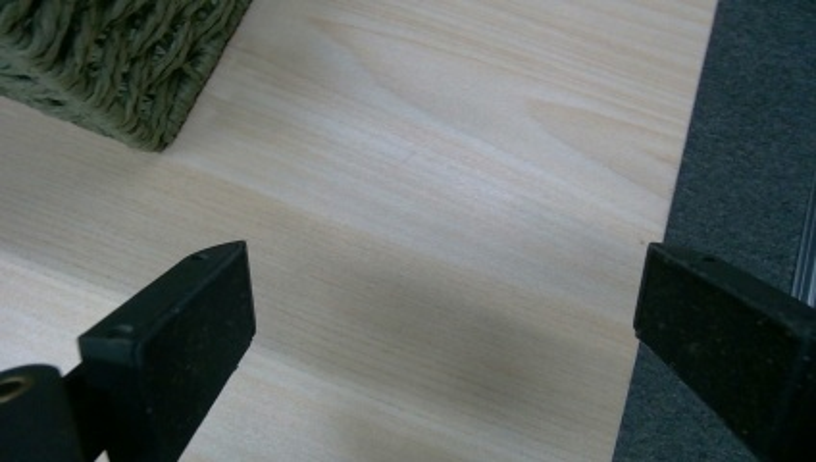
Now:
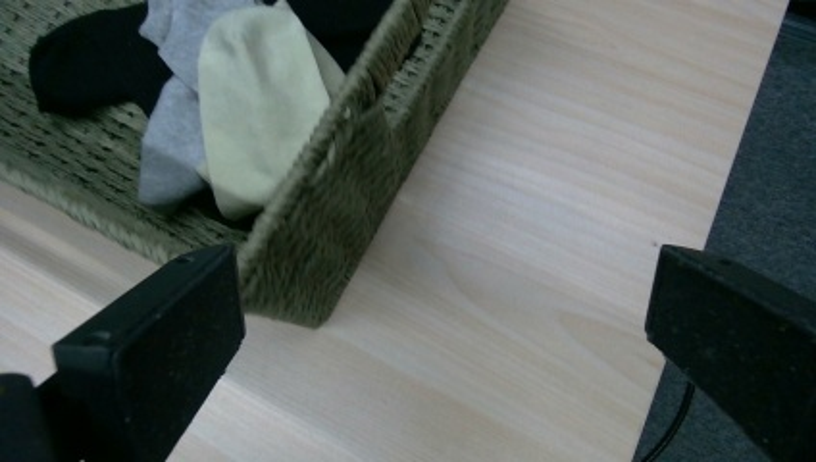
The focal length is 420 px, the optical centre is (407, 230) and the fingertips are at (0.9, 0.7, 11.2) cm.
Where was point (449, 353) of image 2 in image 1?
[369, 173]
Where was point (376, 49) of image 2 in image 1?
out of view
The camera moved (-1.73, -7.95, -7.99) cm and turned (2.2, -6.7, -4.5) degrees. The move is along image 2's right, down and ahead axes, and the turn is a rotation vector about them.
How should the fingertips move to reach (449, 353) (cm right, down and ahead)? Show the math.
Match in image 1: (369, 173)
Lens distortion: small
Corrected for the turn = (369, 173) rotated by (-2.2, 6.7, 4.5) degrees = (422, 189)
Shift in y = 189 − 353 = -164 px
Pixels from centre = 189 − 230 = -41 px
Depth = (focal length × move down − pixels from centre × move ahead) ÷ shift = (420 × (-7.95) − (-41) × (-7.99)) ÷ (-164) = (-3339 − 327.59) ÷ (-164) = -3666.59 ÷ (-164) = 22.4 cm
Right of the camera = (x − centre x) × depth ÷ focal length = (449 − 407) × 22.4 ÷ 420 = 2.2 cm
Down from the camera = (y − centre y) × depth ÷ focal length = (353 − 230) × 22.4 ÷ 420 = 6.6 cm
Offset = (right, down, depth) − fingertips = (2.2, 6.6, 22.4) − (0.9, 0.7, 11.2) = (1.3, 5.9, 11.2) cm
Between the fingers? no
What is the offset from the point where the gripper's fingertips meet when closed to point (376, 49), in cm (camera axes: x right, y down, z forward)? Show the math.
Match in image 1: out of view, so can't triangulate
Depth by eye ≈ 14.0 cm
Right of the camera = (x − centre x) × depth ÷ focal length = (376 − 407) × 14.0 ÷ 420 = -1.0 cm
Down from the camera = (y − centre y) × depth ÷ focal length = (49 − 230) × 14.0 ÷ 420 = -6.0 cm
Offset = (right, down, depth) − fingertips = (-1.0, -6.0, 14.0) − (0.9, 0.7, 11.2) = (-1.9, -6.7, 2.8) cm
Between the fingers? no
